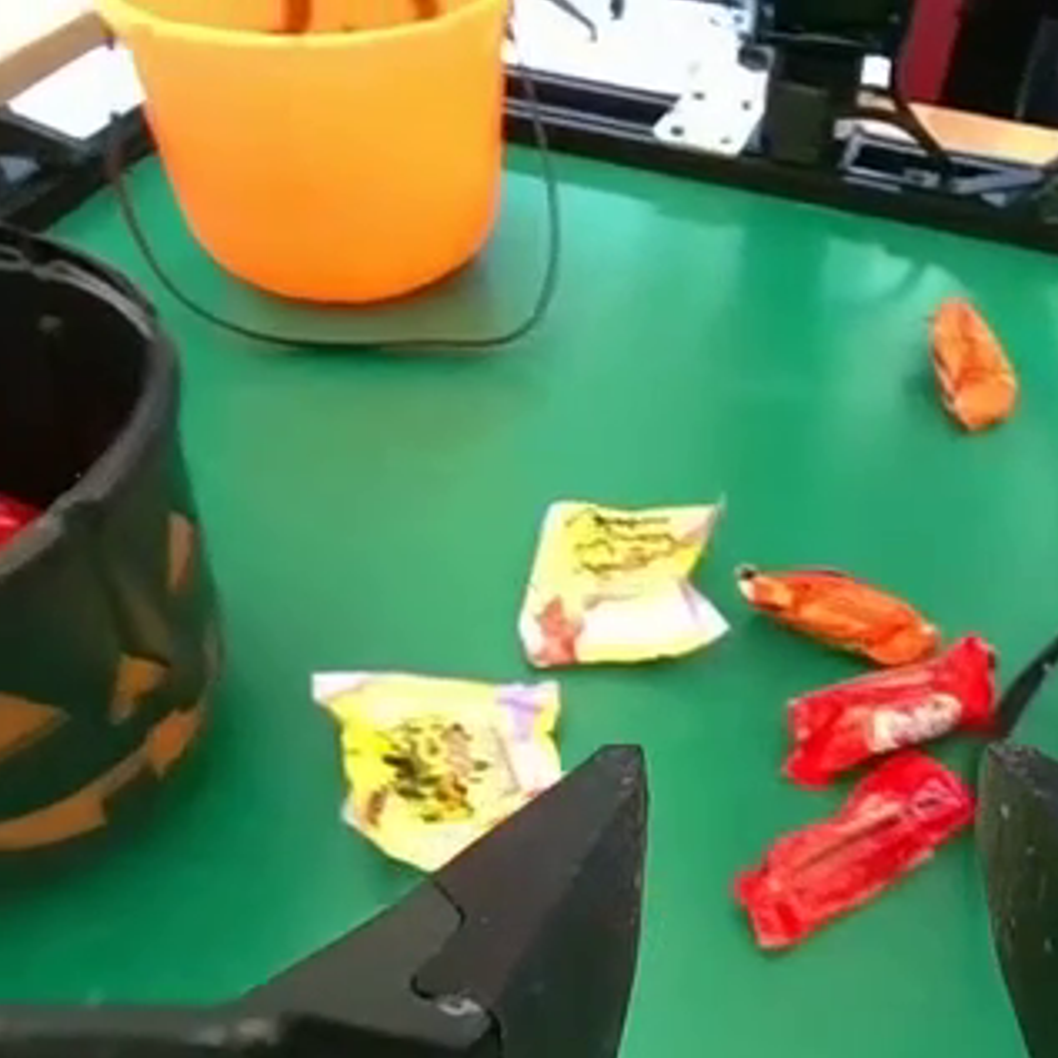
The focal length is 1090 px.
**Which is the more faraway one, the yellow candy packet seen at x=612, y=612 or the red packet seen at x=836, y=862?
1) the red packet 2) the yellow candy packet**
2

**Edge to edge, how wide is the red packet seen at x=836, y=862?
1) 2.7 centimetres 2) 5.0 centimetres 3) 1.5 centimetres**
1

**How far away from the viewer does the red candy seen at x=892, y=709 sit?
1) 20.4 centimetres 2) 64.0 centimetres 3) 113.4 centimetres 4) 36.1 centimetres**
4

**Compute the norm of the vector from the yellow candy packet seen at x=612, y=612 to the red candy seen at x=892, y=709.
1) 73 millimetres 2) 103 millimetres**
2

